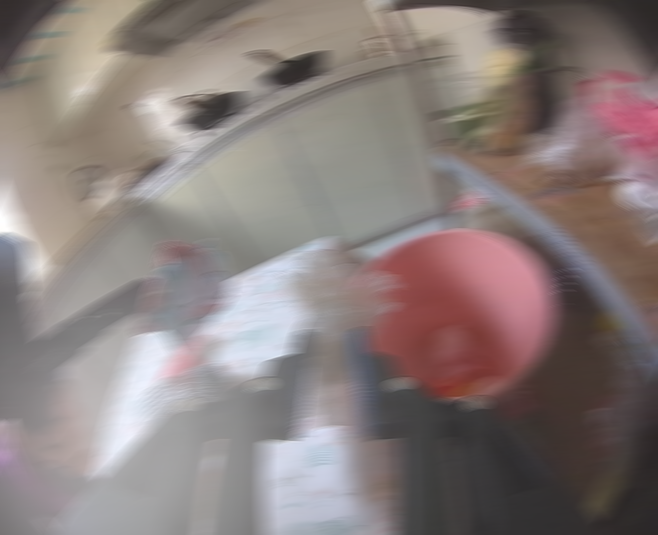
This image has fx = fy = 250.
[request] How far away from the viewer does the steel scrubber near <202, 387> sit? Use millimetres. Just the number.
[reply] 245
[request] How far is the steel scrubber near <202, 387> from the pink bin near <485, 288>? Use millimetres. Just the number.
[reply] 393
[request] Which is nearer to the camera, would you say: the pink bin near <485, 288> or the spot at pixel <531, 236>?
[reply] pink bin near <485, 288>
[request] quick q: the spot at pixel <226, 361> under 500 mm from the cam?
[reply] Yes
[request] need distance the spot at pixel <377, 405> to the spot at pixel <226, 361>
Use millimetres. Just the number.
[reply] 302
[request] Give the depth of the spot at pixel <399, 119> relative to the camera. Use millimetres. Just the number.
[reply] 850
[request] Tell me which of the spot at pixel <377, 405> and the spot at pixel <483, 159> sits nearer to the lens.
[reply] spot at pixel <377, 405>
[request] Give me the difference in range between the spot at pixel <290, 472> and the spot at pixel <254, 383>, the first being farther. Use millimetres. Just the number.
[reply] 94
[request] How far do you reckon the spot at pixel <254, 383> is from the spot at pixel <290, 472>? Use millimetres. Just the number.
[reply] 169
